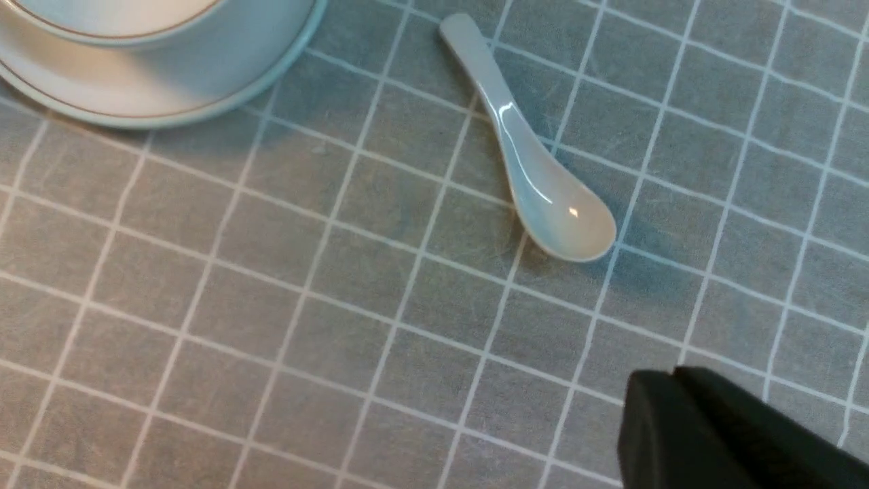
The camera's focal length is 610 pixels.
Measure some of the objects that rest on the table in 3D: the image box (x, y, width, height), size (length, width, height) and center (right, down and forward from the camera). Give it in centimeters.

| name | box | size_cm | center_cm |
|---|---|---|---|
| white ceramic spoon | [440, 14, 176, 248] | [14.4, 3.8, 2.9] | [4.0, -5.5, 31.2] |

